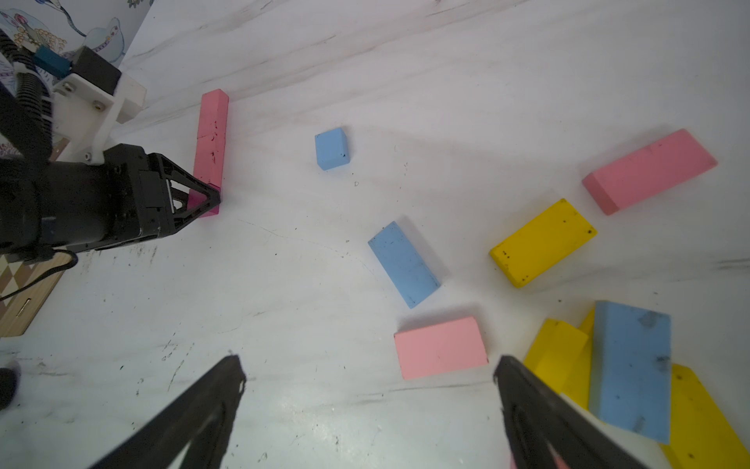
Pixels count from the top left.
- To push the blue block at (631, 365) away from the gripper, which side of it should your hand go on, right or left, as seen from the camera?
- Left.
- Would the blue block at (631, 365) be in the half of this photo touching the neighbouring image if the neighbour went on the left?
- No.
